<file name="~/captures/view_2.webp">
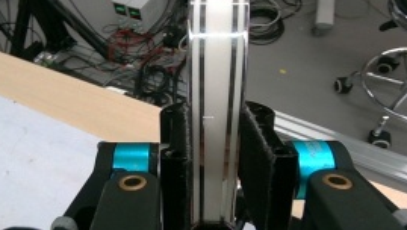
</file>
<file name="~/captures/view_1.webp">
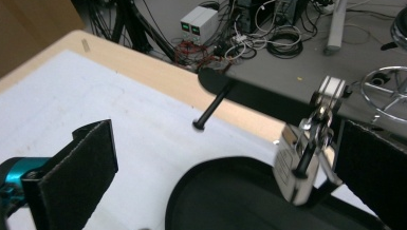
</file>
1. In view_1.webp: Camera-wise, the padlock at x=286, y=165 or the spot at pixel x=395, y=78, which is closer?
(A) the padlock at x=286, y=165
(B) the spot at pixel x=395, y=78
(A)
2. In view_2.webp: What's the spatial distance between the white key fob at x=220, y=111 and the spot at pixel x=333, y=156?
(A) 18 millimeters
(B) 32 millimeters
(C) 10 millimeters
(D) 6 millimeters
(B)
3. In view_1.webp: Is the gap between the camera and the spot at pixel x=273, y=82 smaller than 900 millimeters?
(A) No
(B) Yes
(A)
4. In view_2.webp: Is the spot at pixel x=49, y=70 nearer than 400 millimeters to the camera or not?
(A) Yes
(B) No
(B)
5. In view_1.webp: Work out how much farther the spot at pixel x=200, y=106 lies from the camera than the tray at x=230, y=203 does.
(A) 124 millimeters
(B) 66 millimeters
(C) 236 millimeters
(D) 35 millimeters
(A)
